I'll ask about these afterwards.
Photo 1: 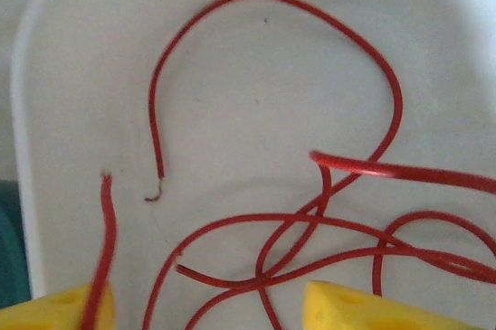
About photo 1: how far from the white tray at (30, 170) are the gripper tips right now 76 millimetres
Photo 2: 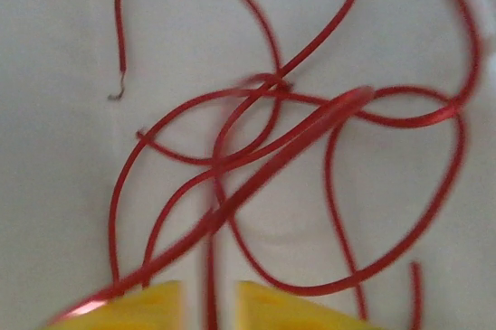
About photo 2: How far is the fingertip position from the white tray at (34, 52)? 119 millimetres
